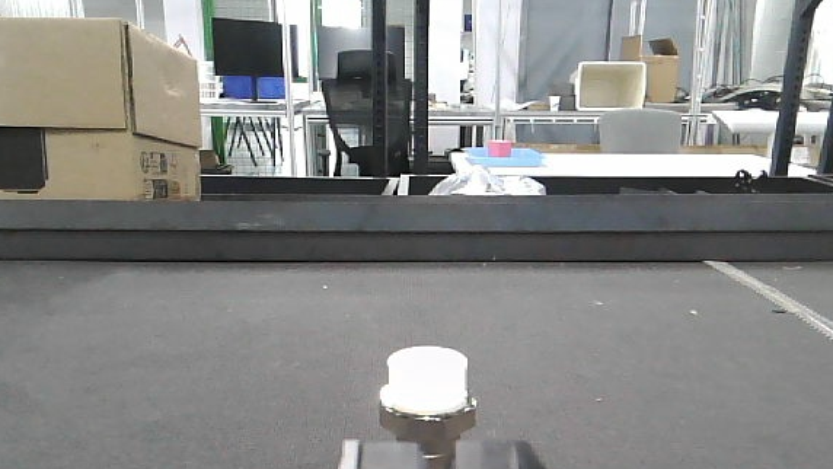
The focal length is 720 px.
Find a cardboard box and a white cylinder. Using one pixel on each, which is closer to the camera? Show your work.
Cardboard box: at (89, 101), depth ≈ 86.3 cm
White cylinder: at (425, 385), depth ≈ 34.6 cm
Comparison: 34.6 < 86.3
Answer: white cylinder
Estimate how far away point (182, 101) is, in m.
1.020
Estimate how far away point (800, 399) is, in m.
0.549
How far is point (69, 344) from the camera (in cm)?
64.3
